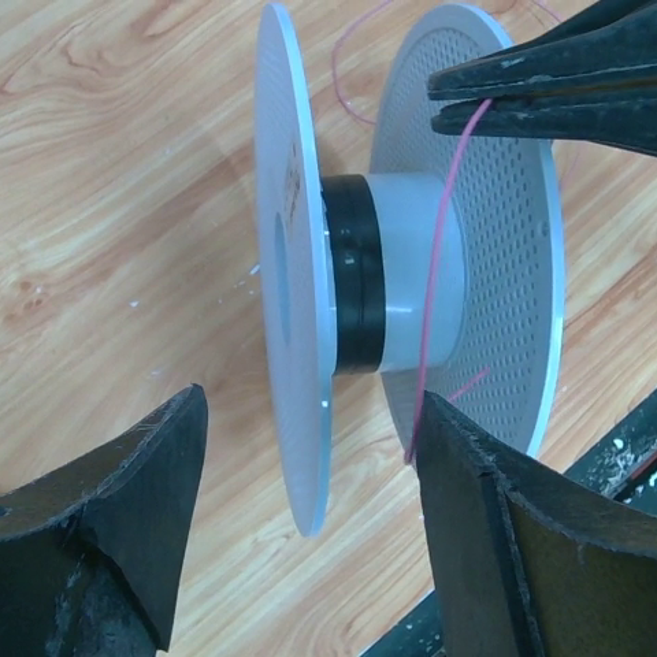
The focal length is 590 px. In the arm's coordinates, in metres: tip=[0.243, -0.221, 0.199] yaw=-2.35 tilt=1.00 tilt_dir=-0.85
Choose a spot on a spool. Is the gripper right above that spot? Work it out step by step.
Spool: at (341, 225)
Where the gripper would land: (305, 402)
Gap right in the picture ≈ 0.016 m
Gap up in the picture ≈ 0.061 m
Picture right, in the arm's axes = (cos(yaw), sin(yaw)) = (cos(-2.35), sin(-2.35)) = (-0.703, -0.711)
Picture up, in the arm's axes = (-sin(yaw), cos(yaw)) = (0.711, -0.703)
Move = gap right * picture right + gap up * picture up = 0.016 * (-0.703, -0.711) + 0.061 * (0.711, -0.703) = (0.032, -0.054) m
Target = tip + move = (0.243, -0.221) + (0.032, -0.054) = (0.275, -0.275) m
Length of the move = sqrt(0.032^2 + (-0.054)^2) = 0.063 m
Lined up (within 0.02 m)? 0.063 >= 0.02, so no
